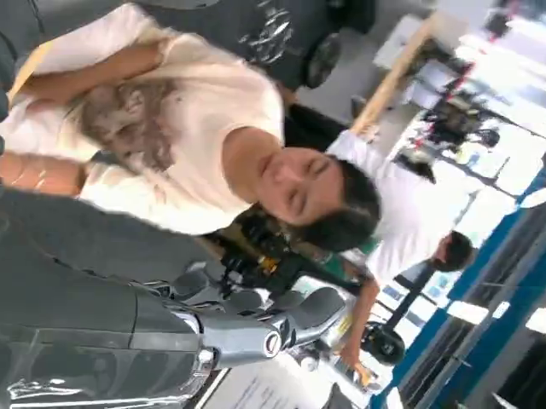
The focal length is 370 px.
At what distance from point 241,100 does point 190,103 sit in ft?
0.367

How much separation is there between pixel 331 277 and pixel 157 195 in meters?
1.251

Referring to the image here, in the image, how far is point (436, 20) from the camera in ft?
8.696

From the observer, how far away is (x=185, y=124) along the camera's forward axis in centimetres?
80.9

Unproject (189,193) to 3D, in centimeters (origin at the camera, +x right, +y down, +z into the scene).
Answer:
(-19.1, -2.4, 83.2)

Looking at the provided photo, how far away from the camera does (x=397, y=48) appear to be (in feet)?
8.683

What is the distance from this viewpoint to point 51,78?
0.829 meters

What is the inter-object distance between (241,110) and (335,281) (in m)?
1.268

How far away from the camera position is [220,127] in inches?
31.58

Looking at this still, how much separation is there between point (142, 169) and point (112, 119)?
0.139 m

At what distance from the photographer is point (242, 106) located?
0.815 metres

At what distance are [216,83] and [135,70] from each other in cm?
20.2

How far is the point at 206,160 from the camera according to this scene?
2.649ft

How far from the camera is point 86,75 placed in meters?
0.841

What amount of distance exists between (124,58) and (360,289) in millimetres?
1481

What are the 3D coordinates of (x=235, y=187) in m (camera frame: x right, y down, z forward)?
(-0.083, -0.036, 0.796)

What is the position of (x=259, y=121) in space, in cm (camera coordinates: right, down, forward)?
(-3.1, -18.3, 81.1)

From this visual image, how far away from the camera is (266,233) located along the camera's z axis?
2052mm
